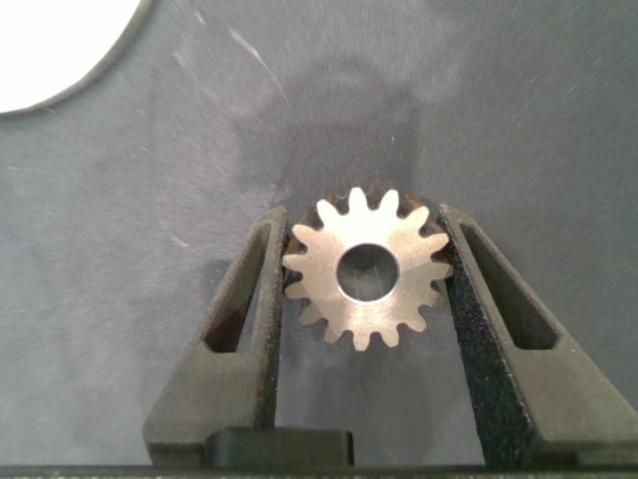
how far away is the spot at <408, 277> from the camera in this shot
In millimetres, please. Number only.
103
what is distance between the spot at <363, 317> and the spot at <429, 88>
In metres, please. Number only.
0.079
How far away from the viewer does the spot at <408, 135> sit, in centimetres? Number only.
14.3
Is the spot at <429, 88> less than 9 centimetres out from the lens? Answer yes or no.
No.
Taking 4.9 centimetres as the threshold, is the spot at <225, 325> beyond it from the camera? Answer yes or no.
Yes.
